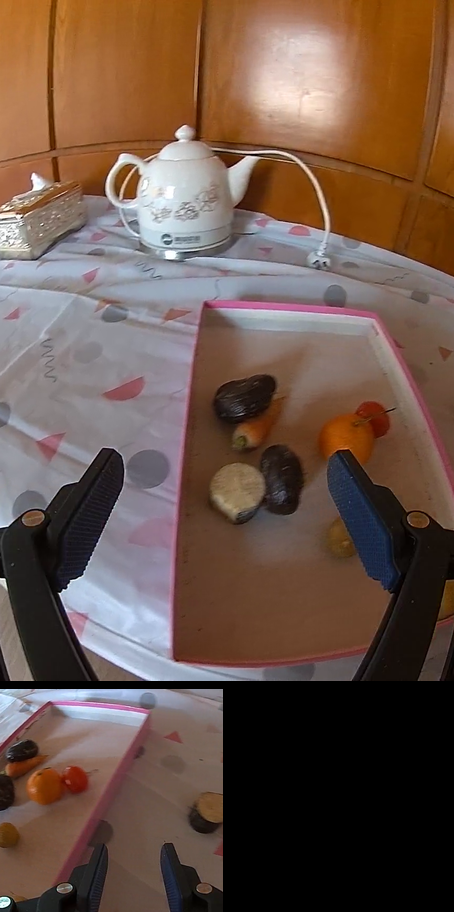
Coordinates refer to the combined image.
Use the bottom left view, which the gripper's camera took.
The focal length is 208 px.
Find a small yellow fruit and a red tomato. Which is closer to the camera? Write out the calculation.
Small yellow fruit: pixel (6, 834), depth: about 17.8 cm
Red tomato: pixel (75, 779), depth: about 21.3 cm
Depths: 17.8 < 21.3
Answer: small yellow fruit
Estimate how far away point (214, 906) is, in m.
0.065
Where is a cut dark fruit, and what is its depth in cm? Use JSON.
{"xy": [208, 811], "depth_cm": 18.7}
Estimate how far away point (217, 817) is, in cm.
18.4
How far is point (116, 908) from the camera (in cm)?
16.0
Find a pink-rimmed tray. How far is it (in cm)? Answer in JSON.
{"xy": [117, 774], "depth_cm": 21.4}
